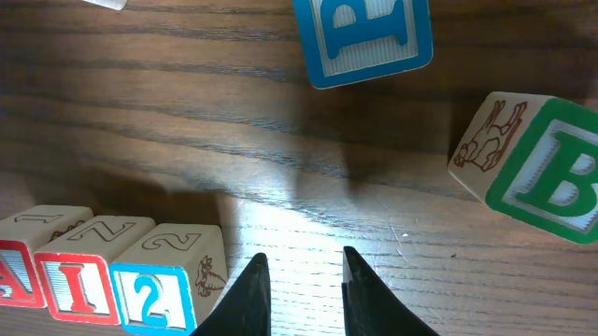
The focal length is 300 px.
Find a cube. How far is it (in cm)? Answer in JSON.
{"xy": [169, 271], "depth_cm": 10.0}
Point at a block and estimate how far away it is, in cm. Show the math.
Location: (521, 162)
Edge pixels: (516, 217), (564, 100)
Apparent span = sqrt((564 - 516)^2 + (217 - 100)^2) = 126 px
True span ≈ 3.0 cm
Distance from the camera = focal length * true span / apparent span = 300 * 3.0 / 126 = 7.1 cm
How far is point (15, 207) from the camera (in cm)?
14.1
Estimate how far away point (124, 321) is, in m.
0.109
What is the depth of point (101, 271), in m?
0.105
